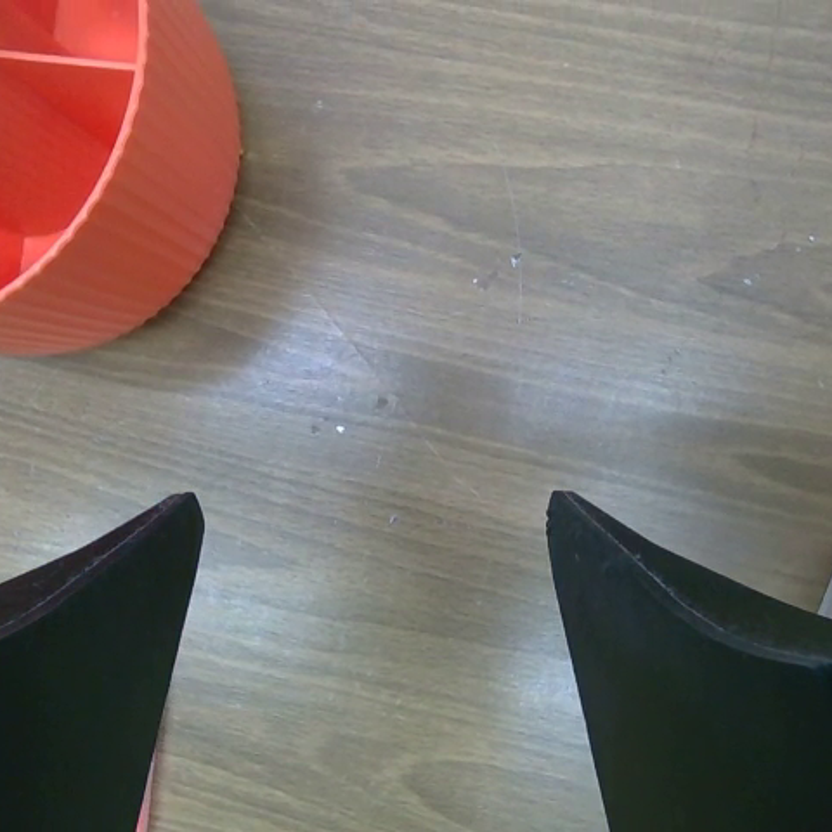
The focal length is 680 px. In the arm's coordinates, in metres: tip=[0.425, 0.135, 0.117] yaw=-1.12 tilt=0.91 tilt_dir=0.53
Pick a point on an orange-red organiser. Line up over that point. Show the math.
Orange-red organiser: at (40, 148)
Where the gripper would land: (412, 481)
Error right in the image ~ -0.102 m
Error up in the image ~ 0.102 m
Image right, in the arm's axes = (cos(yaw), sin(yaw)) = (cos(-1.12), sin(-1.12)) = (0.436, -0.900)
Image up, in the arm's axes = (-sin(yaw), cos(yaw)) = (0.900, 0.436)
Move = error right * image right + error up * image up = -0.102 * (0.436, -0.900) + 0.102 * (0.900, 0.436) = (0.047, 0.136) m
Target = tip + move = (0.425, 0.135) + (0.047, 0.136) = (0.472, 0.271) m
Length of the move = sqrt(0.047**2 + 0.136**2) = 0.144 m
Lined up before the move (within 0.02 m)? 0.144 >= 0.02, so no
